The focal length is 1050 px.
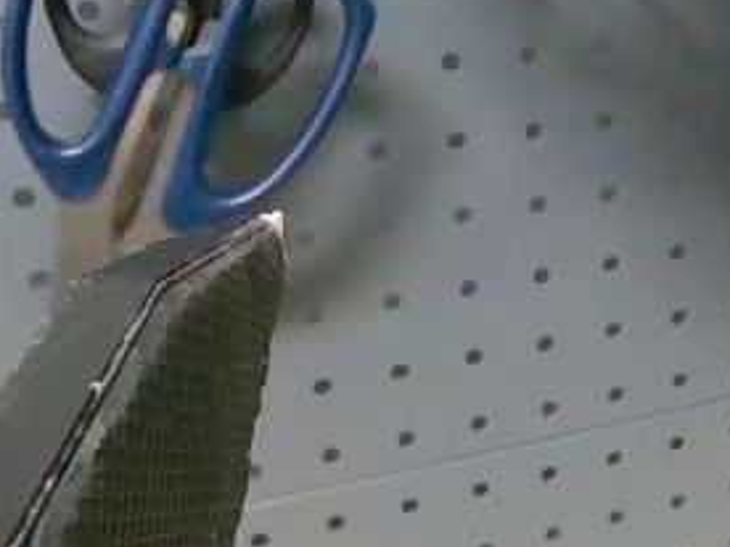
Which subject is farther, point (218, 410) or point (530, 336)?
point (530, 336)

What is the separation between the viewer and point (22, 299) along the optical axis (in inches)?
12.32

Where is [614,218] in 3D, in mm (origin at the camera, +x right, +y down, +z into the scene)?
(81, -18, 335)

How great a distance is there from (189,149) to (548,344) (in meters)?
0.14

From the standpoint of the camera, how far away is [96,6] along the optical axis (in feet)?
0.89

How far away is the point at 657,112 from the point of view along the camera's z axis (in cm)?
32.2

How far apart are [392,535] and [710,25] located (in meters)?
0.20

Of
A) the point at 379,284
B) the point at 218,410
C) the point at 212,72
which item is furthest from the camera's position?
the point at 379,284

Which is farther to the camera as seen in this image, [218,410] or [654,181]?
[654,181]

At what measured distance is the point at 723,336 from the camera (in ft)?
1.19

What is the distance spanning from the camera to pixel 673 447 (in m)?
0.38

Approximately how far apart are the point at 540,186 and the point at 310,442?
0.363 feet

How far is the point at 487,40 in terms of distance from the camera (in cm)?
30.4

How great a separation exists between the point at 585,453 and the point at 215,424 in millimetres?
300

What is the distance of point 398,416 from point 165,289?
0.27 meters

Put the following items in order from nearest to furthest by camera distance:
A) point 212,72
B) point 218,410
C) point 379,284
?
1. point 218,410
2. point 212,72
3. point 379,284

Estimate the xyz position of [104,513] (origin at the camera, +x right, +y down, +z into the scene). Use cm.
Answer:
(-1.6, 1.5, 7.2)

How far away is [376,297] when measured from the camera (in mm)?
332

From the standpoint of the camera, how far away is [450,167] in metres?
0.32

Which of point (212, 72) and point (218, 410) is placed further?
point (212, 72)

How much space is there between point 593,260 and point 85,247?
0.509 ft

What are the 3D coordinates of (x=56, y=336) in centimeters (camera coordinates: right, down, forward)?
(-2.2, 0.4, 8.0)

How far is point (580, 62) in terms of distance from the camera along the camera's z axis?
311mm
